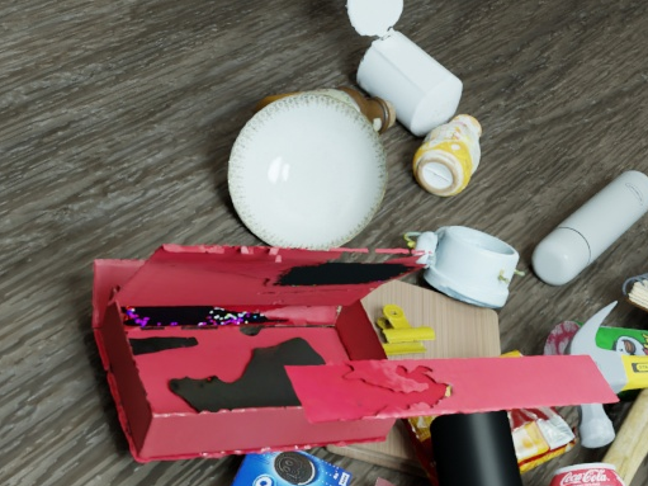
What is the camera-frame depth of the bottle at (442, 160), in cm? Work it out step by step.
Edge pixels: (454, 116), (453, 195)
Physical size across the line of sight ≈ 8.4 cm
Apparent size = √((454 - 453)² + (195 - 116)²) = 79 px
Focal length ≈ 1160 px
Distance from the camera = focal length · physical size / apparent size = 1160 · 8.4 / 79 = 123.3 cm
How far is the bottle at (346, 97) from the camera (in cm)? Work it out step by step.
Edge pixels: (261, 98), (394, 122)
Physical size across the line of sight ≈ 13.6 cm
Apparent size = √((394 - 261)² + (122 - 98)²) = 135 px
Distance from the camera = focal length · physical size / apparent size = 1160 · 13.6 / 135 = 116.9 cm
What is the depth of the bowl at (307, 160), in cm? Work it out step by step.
Edge pixels: (227, 170), (387, 170)
Physical size across the line of sight ≈ 14.8 cm
Apparent size = 387 - 227 = 160 px
Distance from the camera = focal length · physical size / apparent size = 1160 · 14.8 / 160 = 107.3 cm
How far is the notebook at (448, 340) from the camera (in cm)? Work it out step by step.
Edge pixels: (432, 290), (389, 468)
Physical size across the line of sight ≈ 16.0 cm
Apparent size = √((432 - 389)² + (468 - 290)²) = 183 px
Distance from the camera = focal length · physical size / apparent size = 1160 · 16.0 / 183 = 101.4 cm
